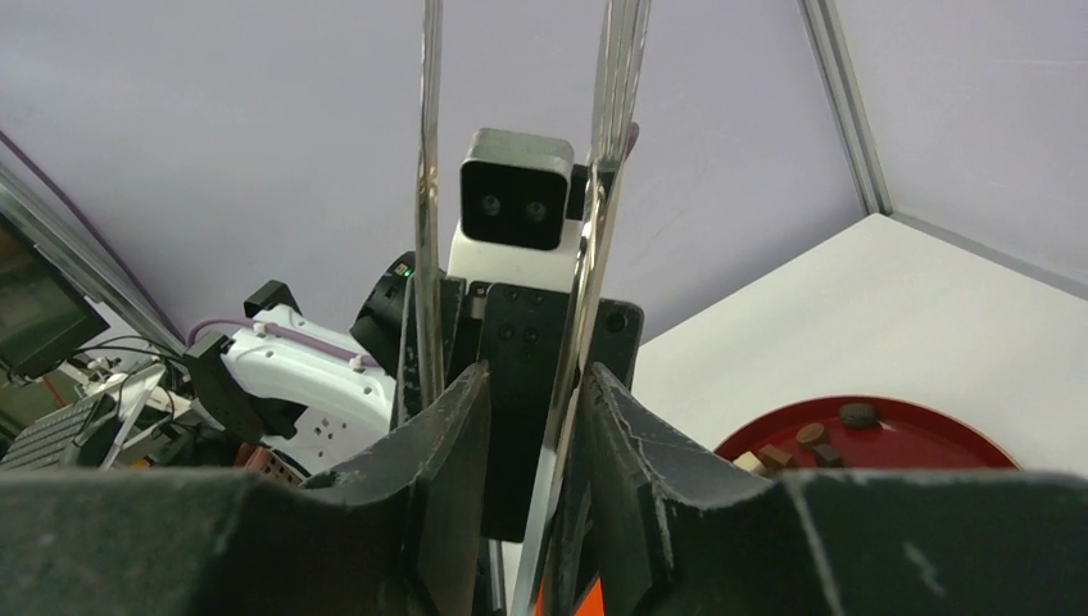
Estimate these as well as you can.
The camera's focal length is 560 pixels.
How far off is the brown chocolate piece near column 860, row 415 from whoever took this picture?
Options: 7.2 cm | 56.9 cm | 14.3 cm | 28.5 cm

56.9 cm

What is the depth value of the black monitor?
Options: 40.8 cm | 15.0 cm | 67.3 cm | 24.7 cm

67.3 cm

